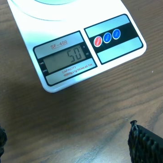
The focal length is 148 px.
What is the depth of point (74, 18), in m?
0.201
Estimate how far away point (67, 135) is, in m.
0.178
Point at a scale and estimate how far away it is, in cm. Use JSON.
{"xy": [112, 45], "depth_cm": 19.8}
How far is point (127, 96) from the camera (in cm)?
19.5
